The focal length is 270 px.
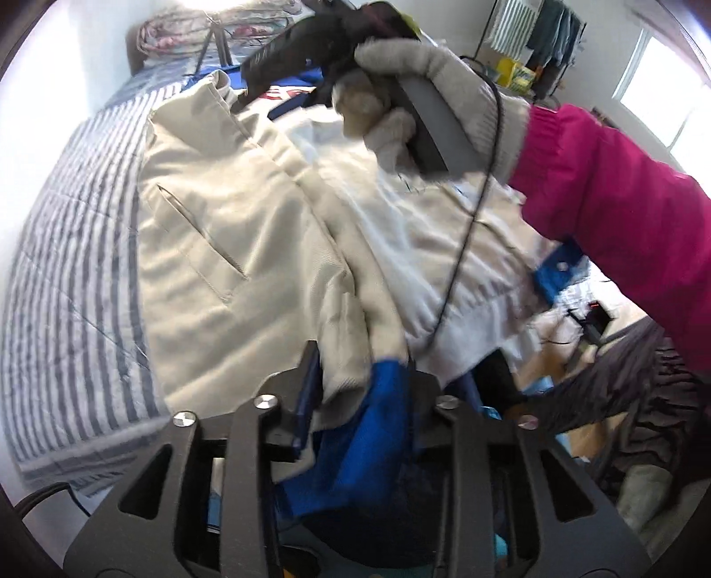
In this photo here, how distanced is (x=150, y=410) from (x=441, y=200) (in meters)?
0.362

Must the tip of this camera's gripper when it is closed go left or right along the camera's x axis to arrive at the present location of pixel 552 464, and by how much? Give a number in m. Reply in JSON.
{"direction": "right", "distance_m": 0.051}

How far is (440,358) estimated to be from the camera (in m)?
0.212

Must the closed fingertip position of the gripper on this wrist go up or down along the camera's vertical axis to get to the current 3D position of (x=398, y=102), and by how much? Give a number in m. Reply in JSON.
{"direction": "up", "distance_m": 0.128}

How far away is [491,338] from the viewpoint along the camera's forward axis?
0.235m

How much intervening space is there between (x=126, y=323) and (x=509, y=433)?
0.879 ft

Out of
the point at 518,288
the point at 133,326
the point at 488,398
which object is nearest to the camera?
the point at 133,326

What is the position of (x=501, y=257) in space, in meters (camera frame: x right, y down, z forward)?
(0.159, -0.028, 0.270)

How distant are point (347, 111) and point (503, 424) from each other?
161 millimetres

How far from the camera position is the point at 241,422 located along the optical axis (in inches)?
2.49

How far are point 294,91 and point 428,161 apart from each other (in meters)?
0.478

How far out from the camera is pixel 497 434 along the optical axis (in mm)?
60

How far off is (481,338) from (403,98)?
0.680 feet

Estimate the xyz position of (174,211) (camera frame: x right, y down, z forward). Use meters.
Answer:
(-0.142, -0.056, 0.172)

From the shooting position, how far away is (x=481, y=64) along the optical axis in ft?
4.677

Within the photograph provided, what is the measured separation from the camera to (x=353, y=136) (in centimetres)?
14.0

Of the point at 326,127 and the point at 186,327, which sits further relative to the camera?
the point at 326,127

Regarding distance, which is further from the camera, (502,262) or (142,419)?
(502,262)

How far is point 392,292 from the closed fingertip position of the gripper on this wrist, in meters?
0.103

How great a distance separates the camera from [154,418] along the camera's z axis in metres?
0.141

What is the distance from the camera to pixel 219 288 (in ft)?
0.519

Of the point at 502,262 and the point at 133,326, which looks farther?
the point at 502,262

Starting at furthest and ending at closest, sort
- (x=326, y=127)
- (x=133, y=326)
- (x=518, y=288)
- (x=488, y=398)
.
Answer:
1. (x=488, y=398)
2. (x=326, y=127)
3. (x=518, y=288)
4. (x=133, y=326)

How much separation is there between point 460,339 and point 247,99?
0.267 metres

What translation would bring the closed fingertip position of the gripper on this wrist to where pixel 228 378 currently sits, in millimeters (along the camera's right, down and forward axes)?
(-76, 22, 11)

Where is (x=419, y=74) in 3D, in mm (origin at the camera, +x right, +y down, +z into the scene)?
(32, -109, 109)

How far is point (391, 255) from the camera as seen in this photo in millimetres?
249
